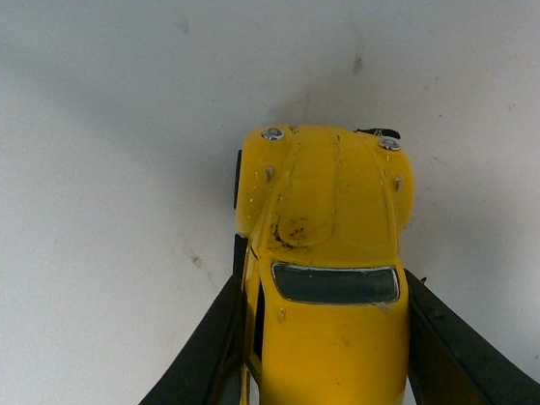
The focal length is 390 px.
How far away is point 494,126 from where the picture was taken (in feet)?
0.41

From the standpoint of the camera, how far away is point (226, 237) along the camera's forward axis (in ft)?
0.36

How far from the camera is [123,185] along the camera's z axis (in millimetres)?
106

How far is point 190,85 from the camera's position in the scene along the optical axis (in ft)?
0.35

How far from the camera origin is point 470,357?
6.9 cm

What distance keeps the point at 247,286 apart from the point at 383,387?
0.111 feet

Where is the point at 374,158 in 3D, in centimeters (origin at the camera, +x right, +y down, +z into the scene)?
(2.4, -1.0, 8.8)

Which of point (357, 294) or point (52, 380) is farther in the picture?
point (52, 380)

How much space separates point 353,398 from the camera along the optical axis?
2.92 inches

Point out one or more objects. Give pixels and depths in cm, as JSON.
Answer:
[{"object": "yellow beetle toy", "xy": [323, 202], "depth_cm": 8.4}]

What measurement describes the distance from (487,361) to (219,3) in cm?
10.7

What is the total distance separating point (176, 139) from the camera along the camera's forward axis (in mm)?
108

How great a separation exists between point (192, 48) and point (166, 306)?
0.241 ft

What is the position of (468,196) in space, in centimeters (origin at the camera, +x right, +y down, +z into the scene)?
(6.4, -0.2, 12.3)

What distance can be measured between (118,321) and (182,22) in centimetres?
8.6

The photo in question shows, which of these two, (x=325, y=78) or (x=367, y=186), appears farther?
(x=325, y=78)

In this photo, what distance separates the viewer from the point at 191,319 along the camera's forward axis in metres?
0.11

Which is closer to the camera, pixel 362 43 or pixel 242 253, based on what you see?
pixel 242 253
